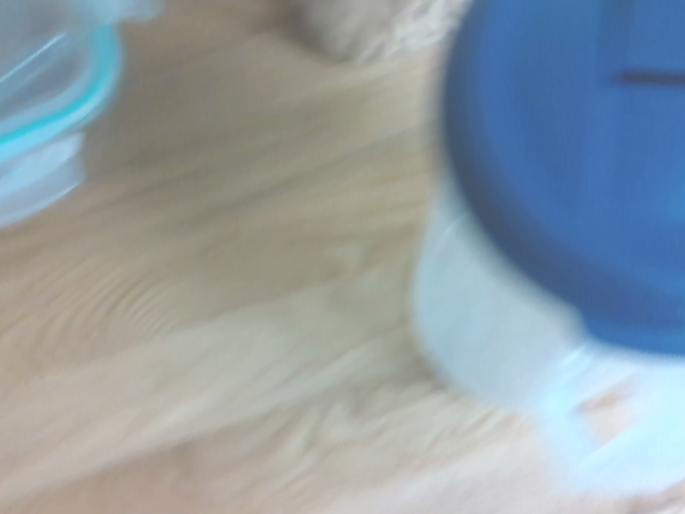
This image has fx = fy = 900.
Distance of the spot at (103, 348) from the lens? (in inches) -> 16.8
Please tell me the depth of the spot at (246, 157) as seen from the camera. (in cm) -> 45.6
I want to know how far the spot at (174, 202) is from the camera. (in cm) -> 44.8
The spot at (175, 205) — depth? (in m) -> 0.447
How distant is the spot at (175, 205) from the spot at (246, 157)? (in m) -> 0.043
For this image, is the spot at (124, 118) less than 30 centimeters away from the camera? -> no
